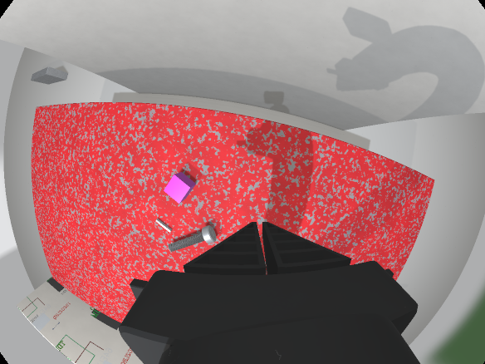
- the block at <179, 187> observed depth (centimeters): 34.4
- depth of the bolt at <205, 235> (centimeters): 36.3
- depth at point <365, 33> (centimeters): 22.2
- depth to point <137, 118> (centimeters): 36.4
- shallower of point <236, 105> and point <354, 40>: point <354, 40>
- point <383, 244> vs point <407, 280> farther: point <407, 280>
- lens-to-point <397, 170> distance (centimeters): 35.9
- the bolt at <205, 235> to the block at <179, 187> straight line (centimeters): 11.1
